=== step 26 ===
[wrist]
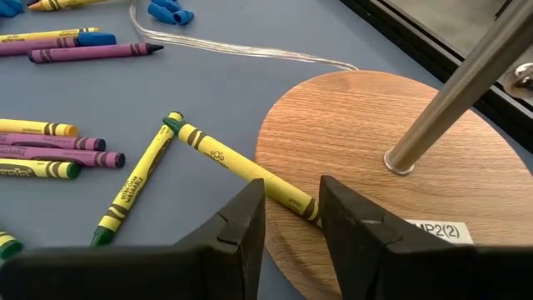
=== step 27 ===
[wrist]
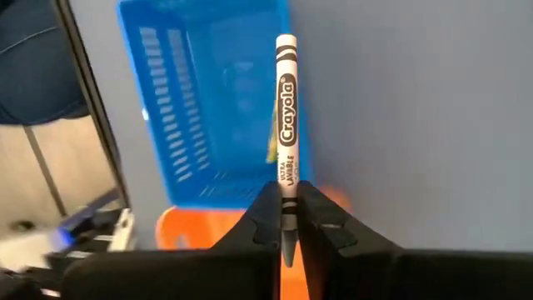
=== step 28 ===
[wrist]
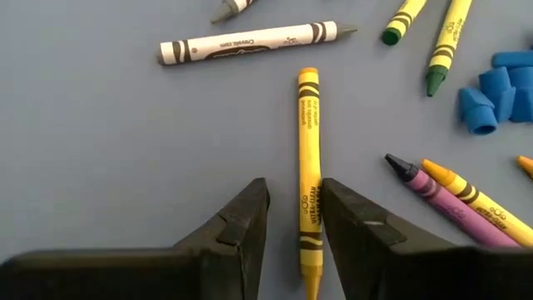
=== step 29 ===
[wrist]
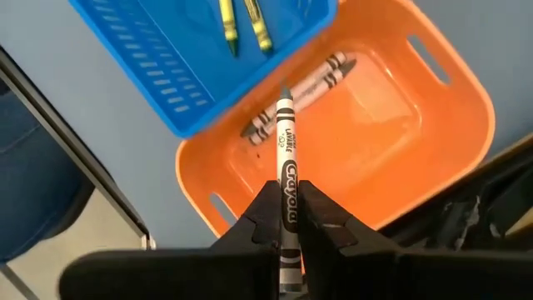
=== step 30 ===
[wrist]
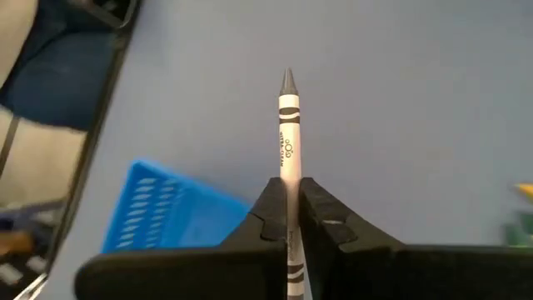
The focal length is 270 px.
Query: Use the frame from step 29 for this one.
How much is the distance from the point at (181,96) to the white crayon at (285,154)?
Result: about 10.1 cm
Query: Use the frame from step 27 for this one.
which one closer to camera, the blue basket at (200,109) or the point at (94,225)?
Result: the blue basket at (200,109)
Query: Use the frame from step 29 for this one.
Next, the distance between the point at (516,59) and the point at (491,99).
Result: about 2.5 cm
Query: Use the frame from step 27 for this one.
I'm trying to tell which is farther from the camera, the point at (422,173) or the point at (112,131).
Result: the point at (112,131)
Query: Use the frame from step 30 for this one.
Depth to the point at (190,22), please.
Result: about 27.9 cm
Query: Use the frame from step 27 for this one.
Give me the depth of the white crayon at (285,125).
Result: about 10.4 cm
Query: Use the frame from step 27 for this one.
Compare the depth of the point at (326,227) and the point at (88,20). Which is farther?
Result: the point at (88,20)
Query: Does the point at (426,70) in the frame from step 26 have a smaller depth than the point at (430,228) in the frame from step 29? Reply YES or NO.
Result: NO
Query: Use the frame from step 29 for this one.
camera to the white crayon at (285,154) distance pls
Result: about 11.0 cm
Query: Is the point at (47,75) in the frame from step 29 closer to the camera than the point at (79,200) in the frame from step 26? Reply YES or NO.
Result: NO
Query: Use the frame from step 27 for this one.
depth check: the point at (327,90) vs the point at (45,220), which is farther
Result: the point at (45,220)
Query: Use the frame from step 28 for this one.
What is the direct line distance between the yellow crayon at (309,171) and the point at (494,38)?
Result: about 12.3 cm
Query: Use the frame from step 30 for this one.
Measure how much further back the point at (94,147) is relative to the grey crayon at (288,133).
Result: about 20.6 cm
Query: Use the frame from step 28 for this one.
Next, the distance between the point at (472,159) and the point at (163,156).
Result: about 13.6 cm
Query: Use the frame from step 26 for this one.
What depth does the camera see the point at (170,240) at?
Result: about 13.2 cm
